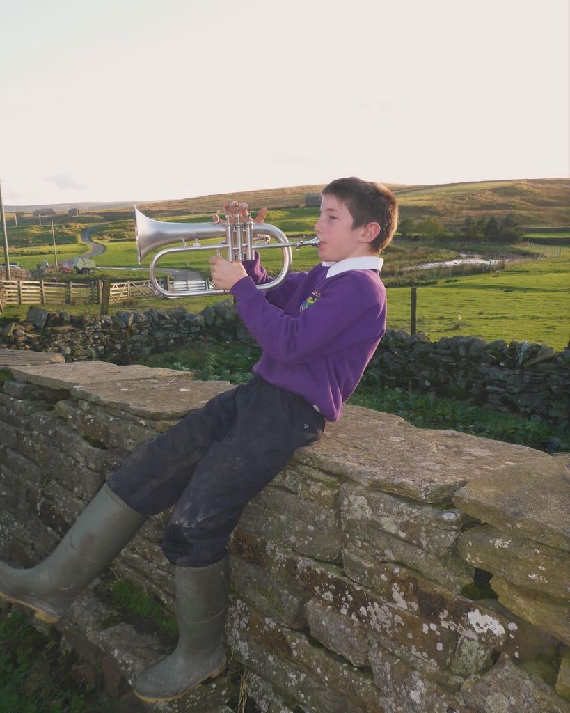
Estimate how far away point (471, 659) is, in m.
2.22
